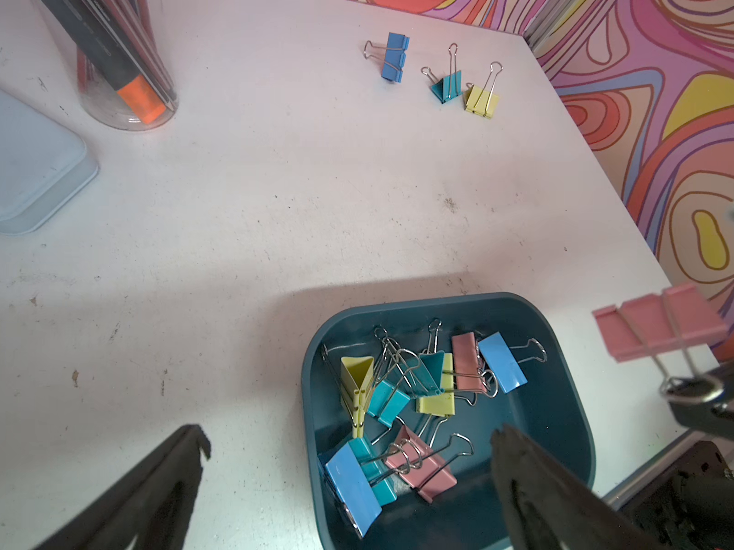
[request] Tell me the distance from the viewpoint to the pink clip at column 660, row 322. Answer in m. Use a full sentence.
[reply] The camera sees the pink clip at column 660, row 322 at a depth of 0.198 m.
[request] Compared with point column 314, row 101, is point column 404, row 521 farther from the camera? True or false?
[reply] False
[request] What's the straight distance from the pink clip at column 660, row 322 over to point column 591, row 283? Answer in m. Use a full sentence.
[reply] Going straight from the pink clip at column 660, row 322 to point column 591, row 283 covers 0.300 m.
